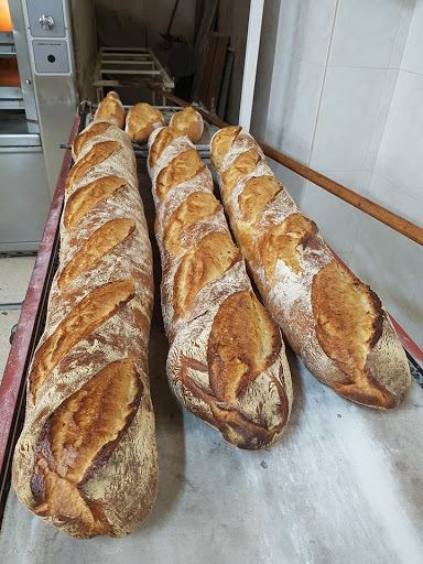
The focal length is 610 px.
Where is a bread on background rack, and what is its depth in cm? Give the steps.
Pixel: (307, 281)
Edges: (213, 138), (391, 407)
Apparent span = √((391 − 213)² + (407 − 138)²) = 323 px
Actual span ≈ 46.8 cm
Distance from the camera = focal length × actual span ÷ apparent span = 610 × 46.8 ÷ 323 = 88.4 cm
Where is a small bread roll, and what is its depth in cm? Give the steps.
Pixel: (142, 122)
Edges: (131, 140), (152, 107)
Apparent span = √((152 − 131)² + (140 − 107)²) = 39 px
Actual span ≈ 8.8 cm
Distance from the camera = focal length × actual span ÷ apparent span = 610 × 8.8 ÷ 39 = 137.6 cm
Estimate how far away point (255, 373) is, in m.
0.773
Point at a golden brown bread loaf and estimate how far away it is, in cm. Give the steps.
Pixel: (93, 360)
Edges: (83, 535), (109, 126)
Apparent span = √((109 − 83)² + (535 − 126)²) = 410 px
Actual span ≈ 50.9 cm
Distance from the camera = focal length × actual span ÷ apparent span = 610 × 50.9 ÷ 410 = 75.7 cm
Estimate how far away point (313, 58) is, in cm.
138.1
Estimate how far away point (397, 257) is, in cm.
139.8
